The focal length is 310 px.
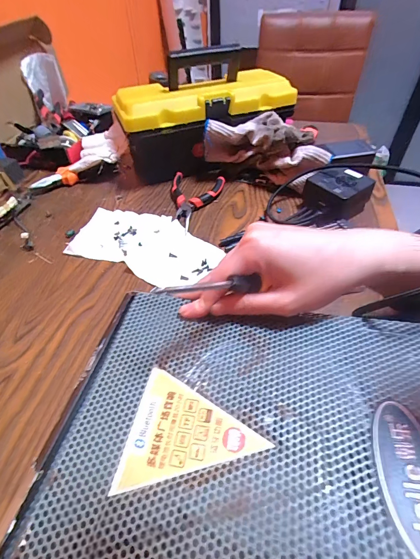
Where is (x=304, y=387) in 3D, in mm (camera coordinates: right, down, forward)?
(57, 66, 185)

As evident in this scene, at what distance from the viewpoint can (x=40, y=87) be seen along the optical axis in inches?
24.48

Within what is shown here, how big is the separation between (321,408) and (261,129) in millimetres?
441

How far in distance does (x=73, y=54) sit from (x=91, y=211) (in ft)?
4.139

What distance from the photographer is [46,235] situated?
448mm

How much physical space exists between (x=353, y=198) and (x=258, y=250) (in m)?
0.309

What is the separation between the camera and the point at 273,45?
108.0cm

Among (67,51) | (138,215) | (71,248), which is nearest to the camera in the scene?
(71,248)

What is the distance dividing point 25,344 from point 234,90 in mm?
462

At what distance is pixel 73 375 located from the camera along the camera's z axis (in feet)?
1.017

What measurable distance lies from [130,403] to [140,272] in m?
0.222

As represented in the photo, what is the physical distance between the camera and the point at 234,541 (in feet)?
0.477

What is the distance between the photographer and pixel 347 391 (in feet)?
0.593

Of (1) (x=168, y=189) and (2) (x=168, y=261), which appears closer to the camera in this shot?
(2) (x=168, y=261)

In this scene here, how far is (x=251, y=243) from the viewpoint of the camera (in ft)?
0.647

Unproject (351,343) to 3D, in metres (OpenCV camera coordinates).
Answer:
(0.094, 0.043, 0.203)

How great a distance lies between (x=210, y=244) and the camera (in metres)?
0.431

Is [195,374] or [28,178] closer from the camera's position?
[195,374]

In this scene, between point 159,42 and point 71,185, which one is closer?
point 71,185

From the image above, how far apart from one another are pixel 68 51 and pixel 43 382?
1519mm

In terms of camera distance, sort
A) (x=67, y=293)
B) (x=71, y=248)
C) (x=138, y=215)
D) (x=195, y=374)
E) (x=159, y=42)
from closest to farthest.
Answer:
1. (x=195, y=374)
2. (x=67, y=293)
3. (x=71, y=248)
4. (x=138, y=215)
5. (x=159, y=42)

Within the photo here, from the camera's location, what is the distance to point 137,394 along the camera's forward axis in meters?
0.205

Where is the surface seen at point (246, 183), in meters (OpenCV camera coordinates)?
(0.064, -0.168, 0.535)
